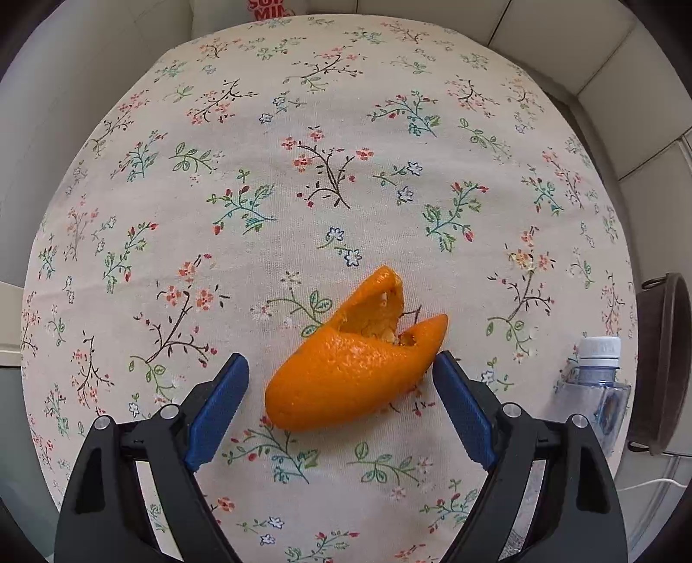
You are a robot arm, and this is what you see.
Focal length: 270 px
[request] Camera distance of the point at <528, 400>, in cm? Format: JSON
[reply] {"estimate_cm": 12.0}
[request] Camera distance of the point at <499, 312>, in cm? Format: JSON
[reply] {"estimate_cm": 12.9}
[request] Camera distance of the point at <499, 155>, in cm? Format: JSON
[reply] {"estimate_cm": 14.9}
